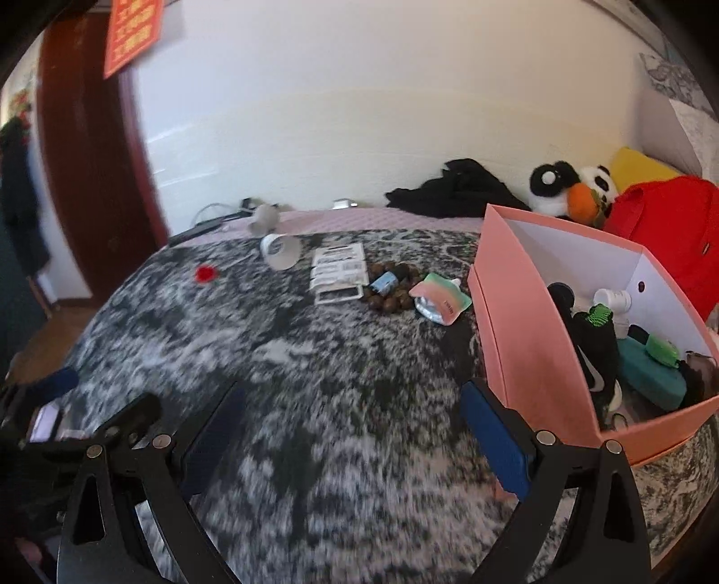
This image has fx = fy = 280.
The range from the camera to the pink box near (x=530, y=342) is 17.1 centimetres.
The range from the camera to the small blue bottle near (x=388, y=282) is 35.4 centimetres.
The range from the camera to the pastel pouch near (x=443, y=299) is 33.1 centimetres.
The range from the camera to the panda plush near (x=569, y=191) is 43.1 centimetres.
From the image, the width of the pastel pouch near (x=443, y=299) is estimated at 6.7 centimetres.
